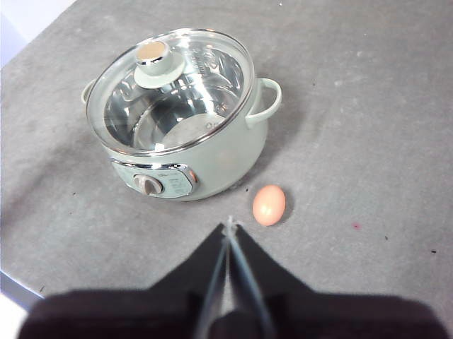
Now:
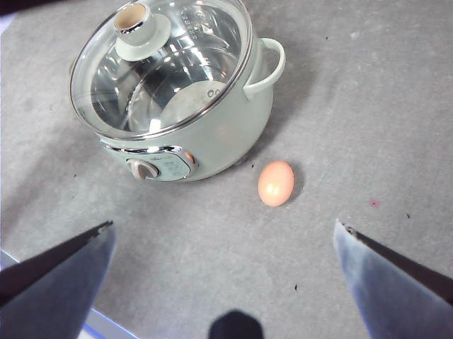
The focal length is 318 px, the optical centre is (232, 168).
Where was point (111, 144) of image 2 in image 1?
[120, 159]
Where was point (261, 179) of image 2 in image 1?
[255, 201]
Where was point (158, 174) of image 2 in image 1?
[162, 191]
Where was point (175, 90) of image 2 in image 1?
[177, 120]
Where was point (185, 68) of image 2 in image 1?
[189, 101]
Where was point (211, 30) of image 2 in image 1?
[217, 70]
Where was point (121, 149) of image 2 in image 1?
[129, 164]
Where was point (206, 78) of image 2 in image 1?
[206, 112]
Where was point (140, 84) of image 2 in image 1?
[148, 110]
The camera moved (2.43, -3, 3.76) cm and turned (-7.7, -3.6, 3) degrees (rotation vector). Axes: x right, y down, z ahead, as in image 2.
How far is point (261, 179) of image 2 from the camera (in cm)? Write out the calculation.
Match in image 1: (255, 201)
Lens distortion: small
Without the rotation = (255, 201) rotated by (7.7, 3.6, -3) degrees = (276, 156)
Disparity in y = 156 - 179 = -23 px
Pixels from centre = 156 - 168 = -12 px
Depth = (focal length * move down - pixels from centre * move ahead) / disparity = (318 * (-3) - (-12) * 3.76) / (-23) = (-954 - (-45.12)) / (-23) = -908.88 / (-23) = 39.5 cm
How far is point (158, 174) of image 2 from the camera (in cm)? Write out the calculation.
Match in image 1: (162, 191)
Lens distortion: small
Without the rotation = (162, 191) rotated by (7.7, 3.6, -3) degrees = (183, 151)
Disparity in x = 183 - 158 = 25 px
Pixels from centre = 183 - 232 = -49 px
Depth = (focal length * move right - pixels from centre * move ahead) / disparity = (318 * 2.43 - (-49) * 3.76) / 25 = (772.74 - (-184.24)) / 25 = 956.98 / 25 = 38.3 cm
